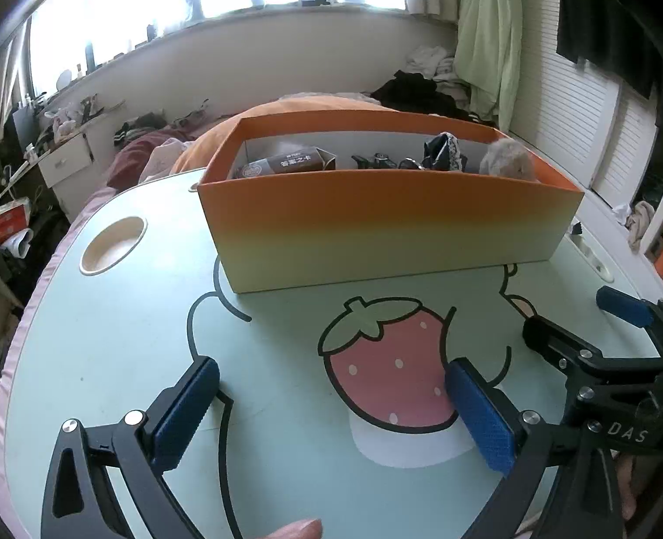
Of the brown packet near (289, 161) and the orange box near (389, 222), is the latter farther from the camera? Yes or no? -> no
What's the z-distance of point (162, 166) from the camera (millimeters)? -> 478 millimeters
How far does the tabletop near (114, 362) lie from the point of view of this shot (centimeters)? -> 10.9 centimeters
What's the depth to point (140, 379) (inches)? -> 4.1 inches
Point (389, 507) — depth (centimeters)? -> 7.0 centimeters
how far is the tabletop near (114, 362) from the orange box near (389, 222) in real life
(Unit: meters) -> 0.170 meters
